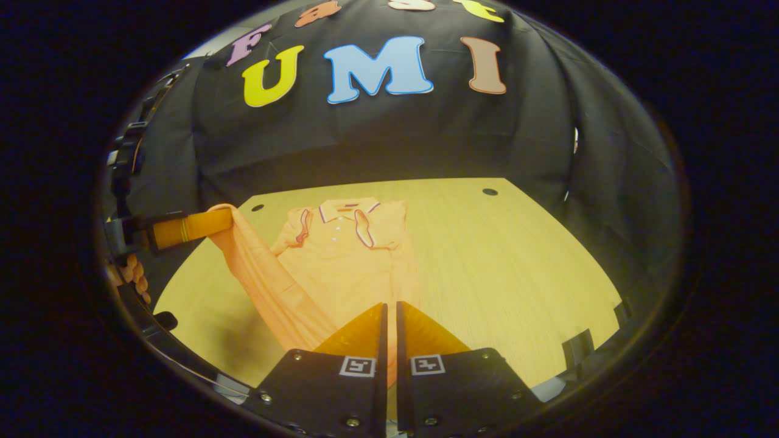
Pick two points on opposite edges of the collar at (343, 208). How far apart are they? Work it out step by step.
True span ≈ 16.3 cm
Edges: (319, 211), (375, 206)
Span in pixels = √((375 - 319)² + (211 - 206)²) = 56 px
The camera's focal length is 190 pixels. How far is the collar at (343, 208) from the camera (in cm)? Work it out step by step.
Distance from the camera = focal length × true span / span in pixels = 190 × 16.3 / 56 = 55.3 cm
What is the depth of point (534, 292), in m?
0.253
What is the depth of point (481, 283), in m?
0.296
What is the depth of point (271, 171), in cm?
66.9
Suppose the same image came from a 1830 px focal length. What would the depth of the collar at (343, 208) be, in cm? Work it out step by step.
Distance from the camera = focal length × true span / span in pixels = 1830 × 16.3 / 56 = 532.7 cm
